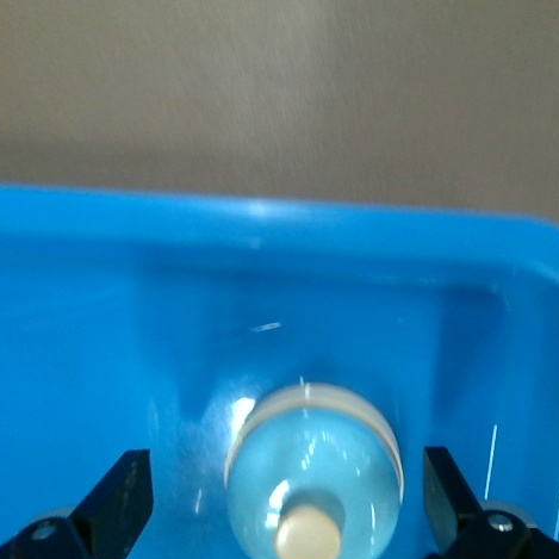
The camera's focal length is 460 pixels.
Operator: As seen by the hand camera, should the hand move up or down to line up on the cream button?
Robot: Down
Operator: What distance is the cream button from the camera at? Roughly is fine.
Robot: 14 cm
